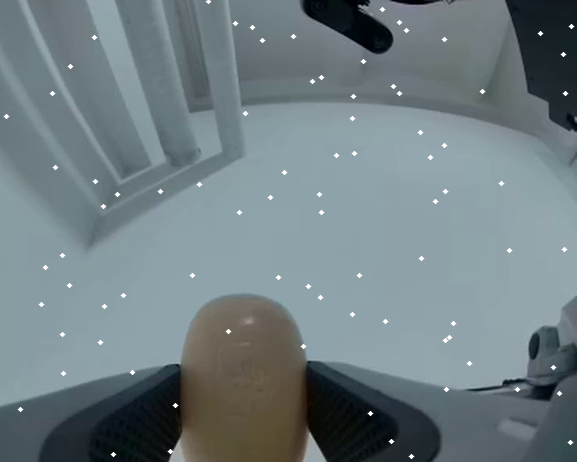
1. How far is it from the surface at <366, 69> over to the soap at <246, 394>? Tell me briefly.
Around 225.8 centimetres, point to point.
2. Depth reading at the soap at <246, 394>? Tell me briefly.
Around 7.5 centimetres.
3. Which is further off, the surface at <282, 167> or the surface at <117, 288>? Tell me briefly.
Looks like the surface at <282, 167>.
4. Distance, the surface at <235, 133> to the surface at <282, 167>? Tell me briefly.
21.4 centimetres
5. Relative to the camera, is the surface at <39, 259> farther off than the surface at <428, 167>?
no
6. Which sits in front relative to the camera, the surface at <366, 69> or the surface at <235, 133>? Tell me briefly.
The surface at <235, 133>, it seems.
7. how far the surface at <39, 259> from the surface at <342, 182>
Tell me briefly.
Looks like 96.0 centimetres.
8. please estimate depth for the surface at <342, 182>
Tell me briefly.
Roughly 82.4 centimetres from the viewpoint.
